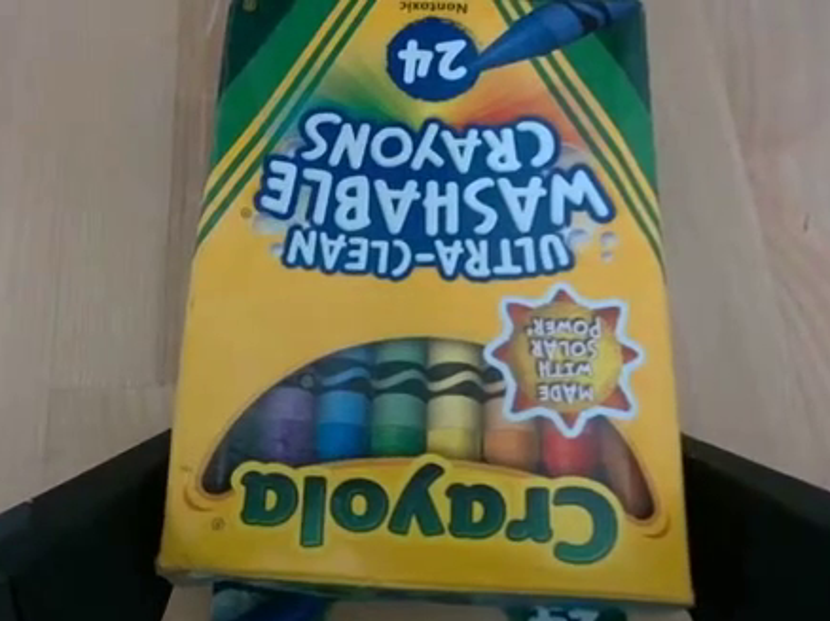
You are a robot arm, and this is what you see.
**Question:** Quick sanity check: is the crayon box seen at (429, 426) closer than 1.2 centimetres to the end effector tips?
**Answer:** No

